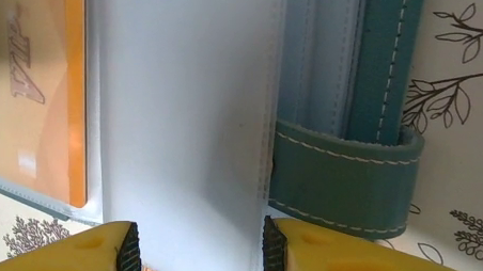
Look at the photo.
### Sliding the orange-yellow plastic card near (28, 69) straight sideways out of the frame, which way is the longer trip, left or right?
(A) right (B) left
(A)

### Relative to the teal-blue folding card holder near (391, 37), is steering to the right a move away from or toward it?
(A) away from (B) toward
(B)

